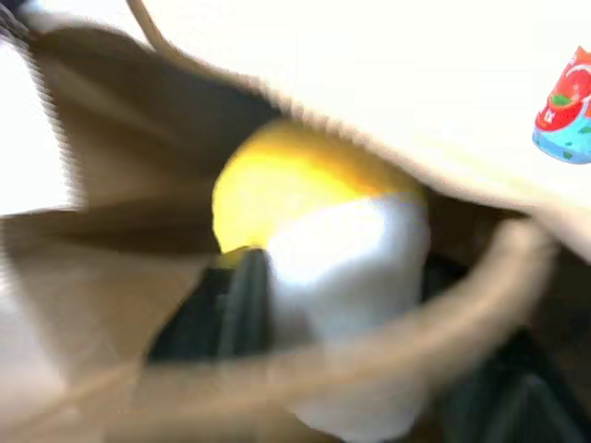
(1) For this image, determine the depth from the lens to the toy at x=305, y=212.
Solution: ~8.5 cm
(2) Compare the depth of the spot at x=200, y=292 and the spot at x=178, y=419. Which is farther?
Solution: The spot at x=200, y=292
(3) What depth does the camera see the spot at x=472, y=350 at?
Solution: ~6.5 cm
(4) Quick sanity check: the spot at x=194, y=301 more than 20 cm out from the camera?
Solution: No
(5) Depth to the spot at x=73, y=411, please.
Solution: ~16.4 cm
